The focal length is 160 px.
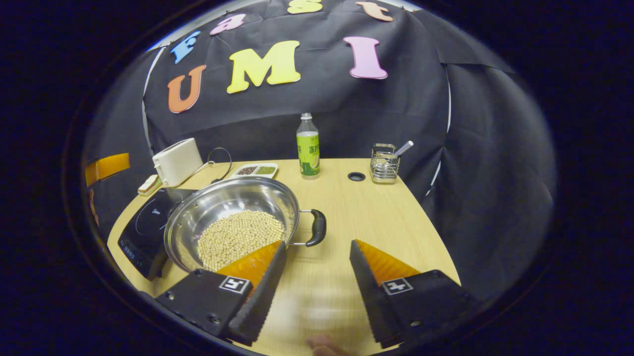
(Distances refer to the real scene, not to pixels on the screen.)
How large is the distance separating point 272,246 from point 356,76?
731mm

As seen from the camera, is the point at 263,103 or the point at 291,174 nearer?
the point at 291,174

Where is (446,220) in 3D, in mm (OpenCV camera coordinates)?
(681, 231, 625)

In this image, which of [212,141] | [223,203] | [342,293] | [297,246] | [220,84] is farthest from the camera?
[212,141]

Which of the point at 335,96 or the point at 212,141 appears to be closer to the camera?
the point at 335,96

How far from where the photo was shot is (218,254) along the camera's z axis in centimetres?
21.7

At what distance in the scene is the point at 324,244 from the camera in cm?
27.1

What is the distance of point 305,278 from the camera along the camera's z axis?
0.207 meters

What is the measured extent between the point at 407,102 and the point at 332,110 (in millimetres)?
363

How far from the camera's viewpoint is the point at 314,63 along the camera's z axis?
50.5 centimetres

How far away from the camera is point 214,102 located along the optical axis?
56.3 cm

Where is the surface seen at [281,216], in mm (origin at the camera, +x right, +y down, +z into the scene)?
(-73, 77, 305)

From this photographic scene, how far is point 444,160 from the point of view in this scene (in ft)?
2.140

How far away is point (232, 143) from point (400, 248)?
0.815 metres

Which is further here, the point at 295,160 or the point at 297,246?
the point at 295,160

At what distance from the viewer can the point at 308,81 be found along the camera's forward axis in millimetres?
557

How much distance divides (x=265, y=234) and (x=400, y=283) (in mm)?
261

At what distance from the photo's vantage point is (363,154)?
2.397 feet

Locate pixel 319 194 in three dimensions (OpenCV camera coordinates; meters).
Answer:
(0.002, 0.034, 0.412)

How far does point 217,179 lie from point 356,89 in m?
0.686

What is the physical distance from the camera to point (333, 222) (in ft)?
1.048

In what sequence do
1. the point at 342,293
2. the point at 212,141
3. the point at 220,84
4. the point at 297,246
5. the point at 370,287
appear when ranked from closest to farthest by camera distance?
the point at 370,287 < the point at 342,293 < the point at 297,246 < the point at 220,84 < the point at 212,141

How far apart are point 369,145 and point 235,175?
1.940 feet
